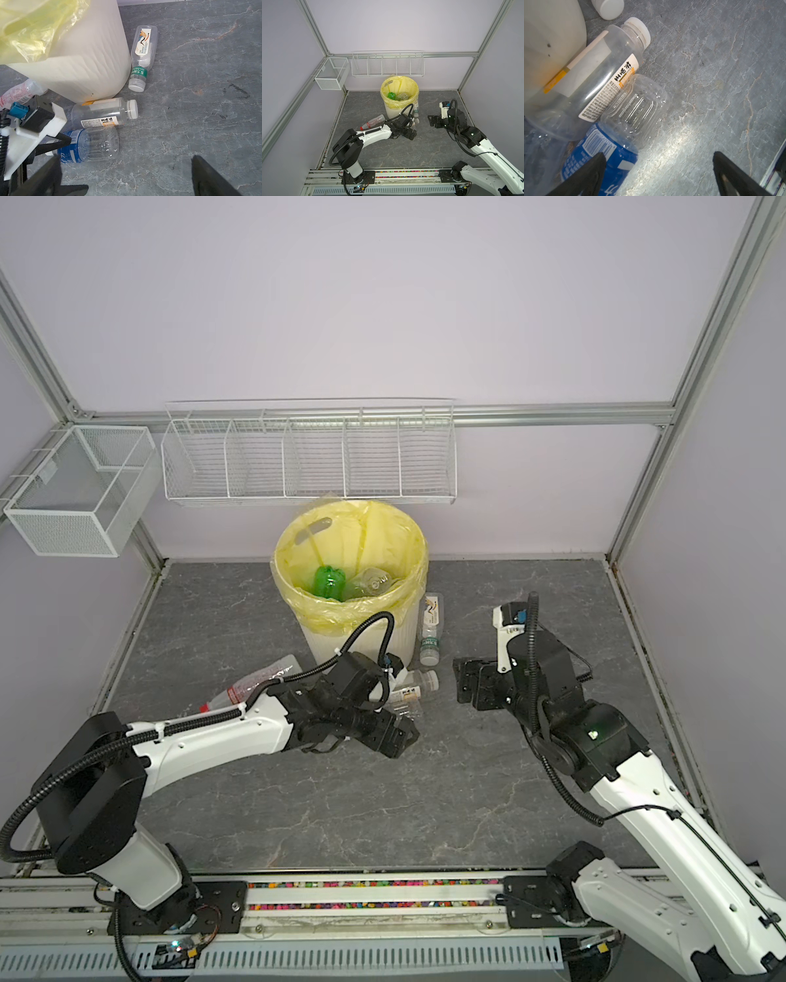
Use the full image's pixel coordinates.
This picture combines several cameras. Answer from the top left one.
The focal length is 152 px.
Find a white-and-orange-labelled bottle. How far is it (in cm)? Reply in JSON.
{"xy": [103, 113], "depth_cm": 32.8}
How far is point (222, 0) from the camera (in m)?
0.460
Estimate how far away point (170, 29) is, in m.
0.458
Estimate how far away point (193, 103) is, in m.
0.344
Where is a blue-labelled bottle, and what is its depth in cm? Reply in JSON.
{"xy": [92, 146], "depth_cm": 31.7}
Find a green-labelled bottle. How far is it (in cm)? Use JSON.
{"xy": [141, 58], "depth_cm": 37.4}
